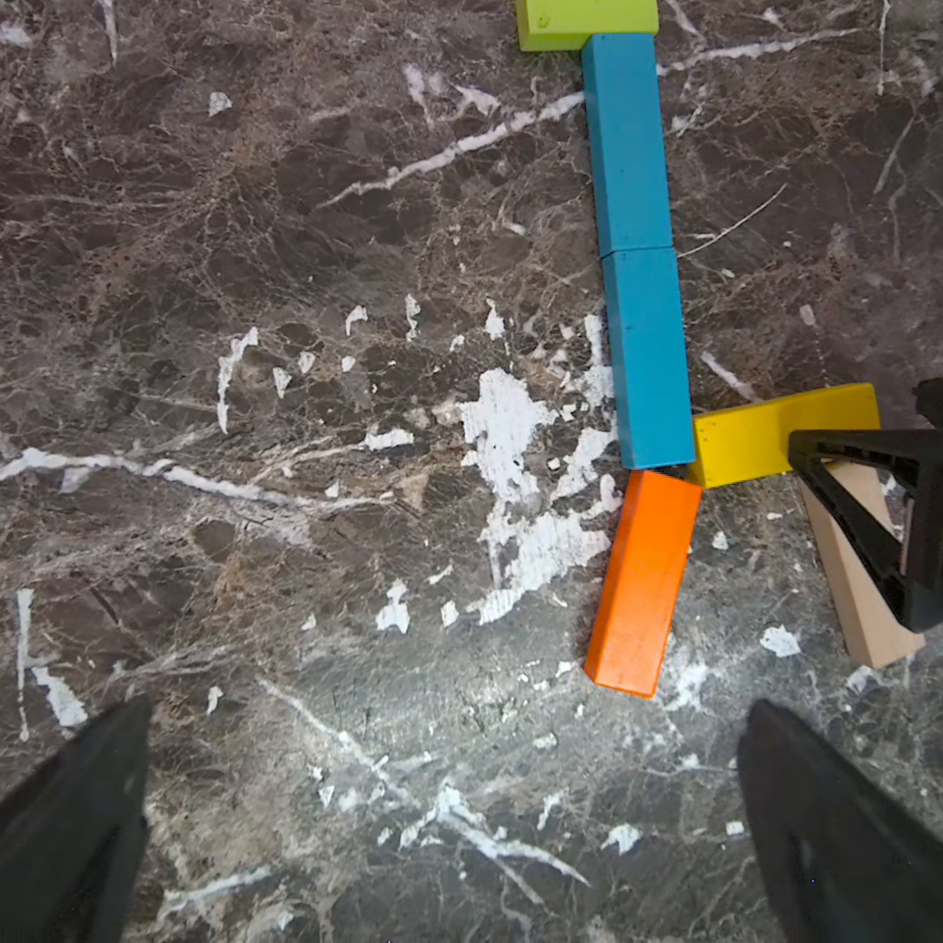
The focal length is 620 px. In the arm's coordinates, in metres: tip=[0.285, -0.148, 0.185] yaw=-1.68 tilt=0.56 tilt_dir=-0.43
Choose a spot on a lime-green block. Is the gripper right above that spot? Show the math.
Lime-green block: at (588, 4)
Going straight down, the gripper lands at: (370, 545)
Gap right in the image ≈ 0.093 m
Gap up in the image ≈ 0.220 m
Image right, in the arm's axes = (cos(yaw), sin(yaw)) = (cos(-1.68), sin(-1.68)) = (-0.109, -0.994)
Image up, in the arm's axes = (-sin(yaw), cos(yaw)) = (0.994, -0.109)
Move = gap right * image right + gap up * image up = 0.093 * (-0.109, -0.994) + 0.220 * (0.994, -0.109) = (0.209, -0.116) m
Goal = tip + move = (0.285, -0.148) + (0.209, -0.116) = (0.494, -0.264) m
Length of the move = sqrt(0.209^2 + (-0.116)^2) = 0.239 m
Lined up (within 0.02 m)? 0.239 >= 0.02, so no
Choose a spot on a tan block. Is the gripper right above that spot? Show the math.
Tan block: at (877, 637)
Going straight down, the gripper lands at: (370, 545)
Gap right in the image ≈ 0.234 m
Gap up in the image ≈ -0.045 m
Image right, in the arm's axes = (cos(yaw), sin(yaw)) = (cos(-1.68), sin(-1.68)) = (-0.109, -0.994)
Image up, in the arm's axes = (-sin(yaw), cos(yaw)) = (0.994, -0.109)
Move = gap right * image right + gap up * image up = 0.234 * (-0.109, -0.994) + (-0.045) * (0.994, -0.109) = (-0.070, -0.228) m
Goal = tip + move = (0.285, -0.148) + (-0.070, -0.228) = (0.215, -0.376) m
Length of the move = sqrt((-0.070)^2 + (-0.228)^2) = 0.239 m
Lined up (within 0.02 m)? 0.239 >= 0.02, so no
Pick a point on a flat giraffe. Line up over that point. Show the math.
Flat giraffe: at (643, 320)
Going straight down, the gripper lands at: (370, 545)
Gap right in the image ≈ 0.118 m
Gap up in the image ≈ 0.091 m
Image right, in the arm's axes = (cos(yaw), sin(yaw)) = (cos(-1.68), sin(-1.68)) = (-0.109, -0.994)
Image up, in the arm's axes = (-sin(yaw), cos(yaw)) = (0.994, -0.109)
Move = gap right * image right + gap up * image up = 0.118 * (-0.109, -0.994) + 0.091 * (0.994, -0.109) = (0.078, -0.127) m
Goal = tip + move = (0.285, -0.148) + (0.078, -0.127) = (0.363, -0.275) m
Length of the move = sqrt(0.078^2 + (-0.127)^2) = 0.149 m
Lined up before moving (within 0.02 m)? 0.149 >= 0.02, so no
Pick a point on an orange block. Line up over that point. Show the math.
Orange block: at (643, 582)
Going straight down, the gripper lands at: (370, 545)
Gap right in the image ≈ 0.117 m
Gap up in the image ≈ -0.016 m
Image right, in the arm's axes = (cos(yaw), sin(yaw)) = (cos(-1.68), sin(-1.68)) = (-0.109, -0.994)
Image up, in the arm's axes = (-sin(yaw), cos(yaw)) = (0.994, -0.109)
Move = gap right * image right + gap up * image up = 0.117 * (-0.109, -0.994) + (-0.016) * (0.994, -0.109) = (-0.029, -0.115) m
Goal = tip + move = (0.285, -0.148) + (-0.029, -0.115) = (0.256, -0.263) m
Length of the move = sqrt((-0.029)^2 + (-0.115)^2) = 0.119 m
Lined up before moving (within 0.02 m)? 0.119 >= 0.02, so no
